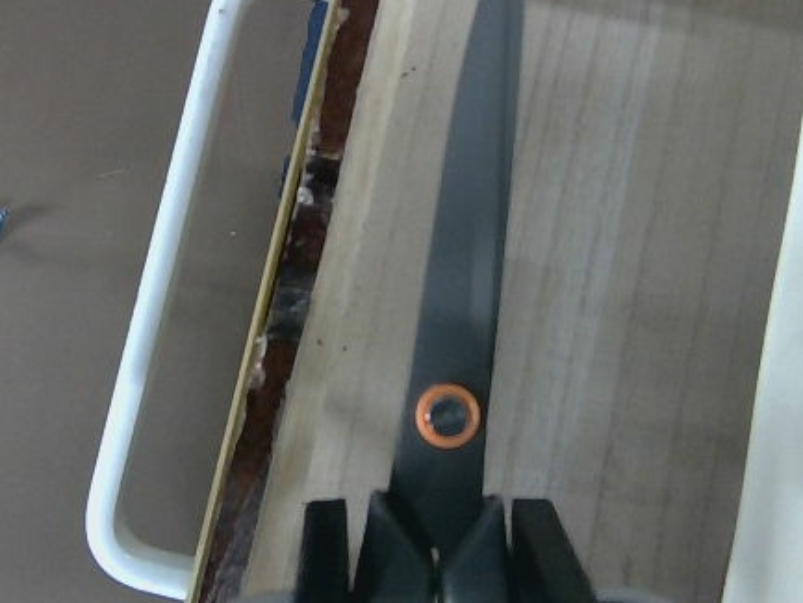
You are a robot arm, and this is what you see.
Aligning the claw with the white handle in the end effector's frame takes 67 mm to the left and 28 mm down.
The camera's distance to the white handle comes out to 217 mm.
